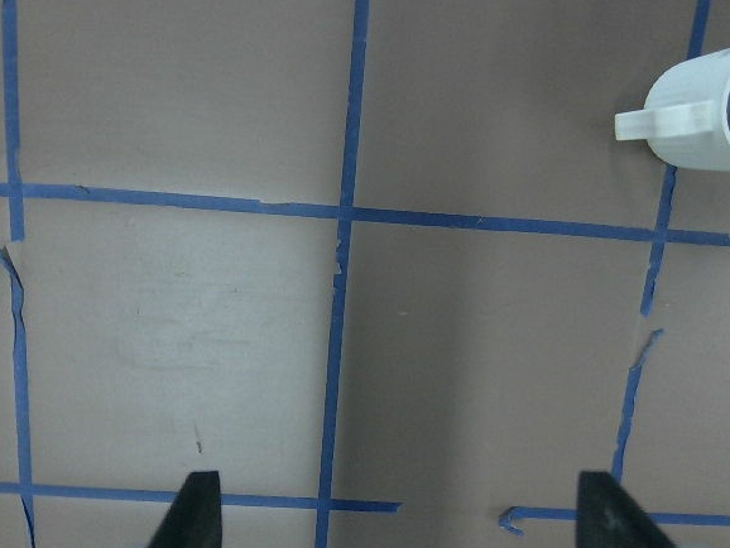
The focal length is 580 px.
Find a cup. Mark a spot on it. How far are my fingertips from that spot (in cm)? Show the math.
Where the fingertips would meet: pixel (394, 485), depth ~ 16.0 cm
Cup: pixel (692, 121), depth ~ 34.5 cm
Ahead = object depth - fingertip depth = 34.5 - 16.0 = 18.5 cm
Right of the fingertips ~ 19.0 cm
Down from the fingertips ~ -14.8 cm
Straight-line distance = sqrt(ahead**2 + right**2 + down**2) = sqrt(18.5**2 + 19.0**2 + (-14.8)**2) = 30.4 cm
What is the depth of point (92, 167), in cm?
42.0
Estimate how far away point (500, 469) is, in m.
0.480
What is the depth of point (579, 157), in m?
0.430
